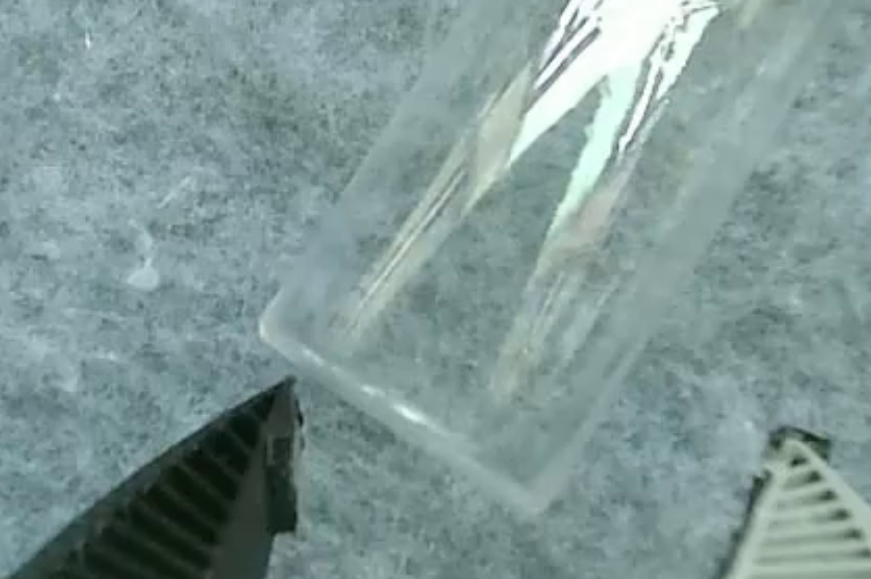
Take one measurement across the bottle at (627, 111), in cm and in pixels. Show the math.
Actual size ≈ 4.9 cm
Edge pixels: (463, 5), (743, 186)
Apparent size = √((743 - 463)² + (186 - 5)²) = 333 px
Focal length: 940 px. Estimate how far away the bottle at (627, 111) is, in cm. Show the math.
Depth = focal length × actual size / apparent size = 940 × 4.9 / 333 = 13.8 cm
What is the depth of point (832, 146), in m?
0.138
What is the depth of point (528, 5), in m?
0.143
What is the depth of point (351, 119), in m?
0.143
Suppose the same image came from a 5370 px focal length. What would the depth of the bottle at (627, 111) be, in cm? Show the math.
Depth = focal length × actual size / apparent size = 5370 × 4.9 / 333 = 79.0 cm
